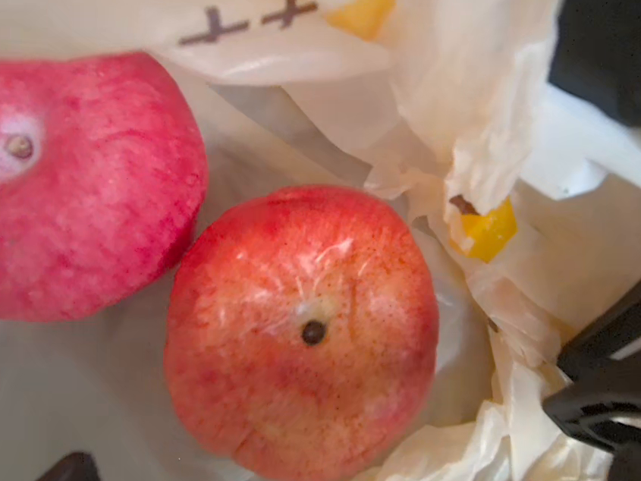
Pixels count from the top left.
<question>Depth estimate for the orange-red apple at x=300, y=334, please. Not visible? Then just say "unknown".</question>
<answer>Around 4.9 in.</answer>
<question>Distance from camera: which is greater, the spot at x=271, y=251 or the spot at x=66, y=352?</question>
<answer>The spot at x=66, y=352.</answer>
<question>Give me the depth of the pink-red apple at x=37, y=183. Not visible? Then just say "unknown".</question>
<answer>Around 4.6 in.</answer>
